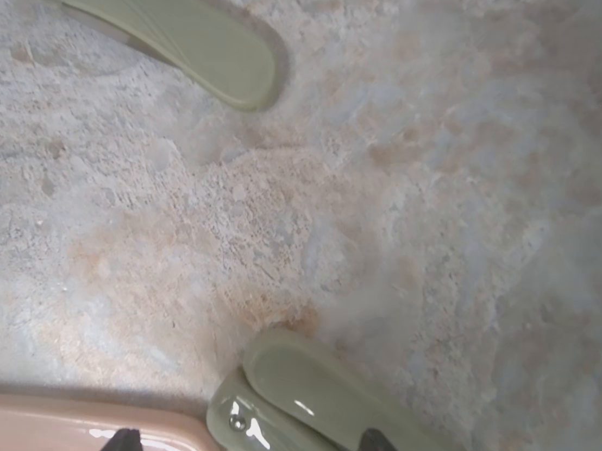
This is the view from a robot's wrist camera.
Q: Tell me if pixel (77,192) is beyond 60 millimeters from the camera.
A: yes
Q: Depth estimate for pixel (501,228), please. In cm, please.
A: It's roughly 13.3 centimeters from the lens.
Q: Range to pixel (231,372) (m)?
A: Maybe 0.126 meters.
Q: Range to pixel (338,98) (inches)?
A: Pixel (338,98) sits about 5.1 inches away.
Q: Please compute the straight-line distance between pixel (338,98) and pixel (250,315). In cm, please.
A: Looks like 7.7 centimeters.
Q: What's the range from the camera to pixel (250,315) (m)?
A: The depth is 0.129 meters.
